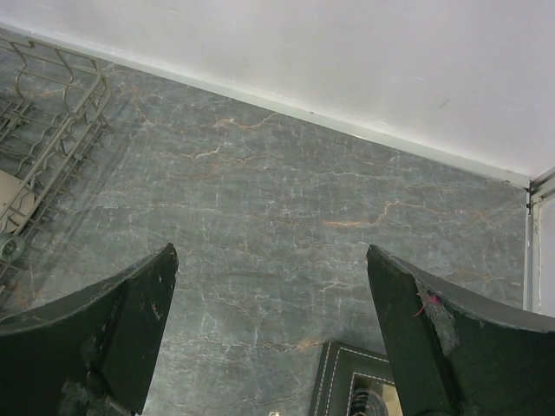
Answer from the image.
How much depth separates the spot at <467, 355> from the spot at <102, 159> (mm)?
By about 443 millimeters.
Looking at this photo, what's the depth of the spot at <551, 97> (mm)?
Around 428 millimeters.
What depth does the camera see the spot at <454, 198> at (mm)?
Its depth is about 518 millimeters.
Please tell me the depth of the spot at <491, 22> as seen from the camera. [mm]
Around 375 millimeters.
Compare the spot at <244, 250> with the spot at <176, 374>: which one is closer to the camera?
The spot at <176, 374> is in front.
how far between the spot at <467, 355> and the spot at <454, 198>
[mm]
About 505 millimeters.
